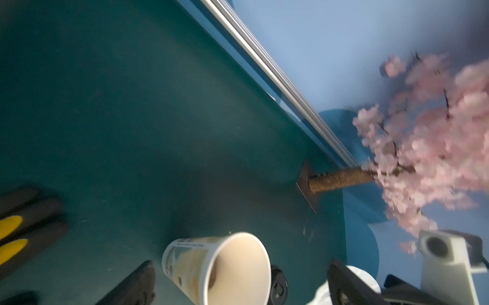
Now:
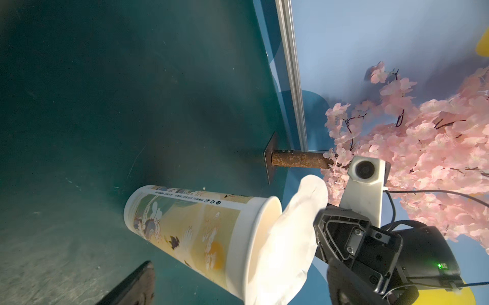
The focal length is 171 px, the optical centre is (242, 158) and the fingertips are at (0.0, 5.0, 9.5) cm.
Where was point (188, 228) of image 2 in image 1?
[184, 269]
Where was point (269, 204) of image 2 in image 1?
[230, 240]
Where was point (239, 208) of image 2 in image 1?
[209, 247]
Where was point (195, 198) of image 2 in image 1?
[193, 244]
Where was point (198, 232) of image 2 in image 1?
[188, 271]
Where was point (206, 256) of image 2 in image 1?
[190, 289]
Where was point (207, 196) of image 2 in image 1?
[200, 241]
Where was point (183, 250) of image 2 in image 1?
[183, 286]
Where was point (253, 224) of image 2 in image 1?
[211, 260]
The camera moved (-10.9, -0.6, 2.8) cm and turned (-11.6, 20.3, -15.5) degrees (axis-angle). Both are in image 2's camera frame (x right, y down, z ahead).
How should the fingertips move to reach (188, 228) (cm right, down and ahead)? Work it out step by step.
Same point in image 1: (184, 269)
Lens distortion: small
Without the rotation = (184, 269) rotated by (11.6, -20.3, 15.5) degrees = (86, 215)
Disparity in x = 86 − 188 = -102 px
Pixels from centre = 86 − 242 = -156 px
Depth = (focal length × move right − pixels from centre × move ahead) ÷ disparity = (171 × (-10.9) − (-156) × 2.8) ÷ (-102) = (-1863.9 − (-436.8)) ÷ (-102) = -1427.1 ÷ (-102) = 14.0 cm
Right of the camera ≈ -4.4 cm
Down from the camera ≈ 5.3 cm
From the fingertips = (right, down, depth) − fingertips = (-4.4, 5.3, 14.0) − (0.0, 5.0, 9.5) = (-4.4, 0.3, 4.5) cm
Between the fingers? no
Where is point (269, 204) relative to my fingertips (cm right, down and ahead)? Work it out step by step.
Same point in image 1: (230, 240)
Lens distortion: small
Without the rotation = (230, 240) rotated by (11.6, -20.3, 15.5) degrees = (150, 193)
Disparity in x = 150 − 269 = -119 px
Pixels from centre = 150 − 242 = -92 px
Depth = (focal length × move right − pixels from centre × move ahead) ÷ disparity = (171 × (-10.9) − (-92) × 2.8) ÷ (-119) = (-1863.9 − (-257.6)) ÷ (-119) = -1606.3 ÷ (-119) = 13.5 cm
Right of the camera ≈ 2.1 cm
Down from the camera ≈ 3.3 cm
From the fingertips = (right, down, depth) − fingertips = (2.1, 3.3, 13.5) − (0.0, 5.0, 9.5) = (2.1, -1.7, 4.0) cm
Between the fingers? no
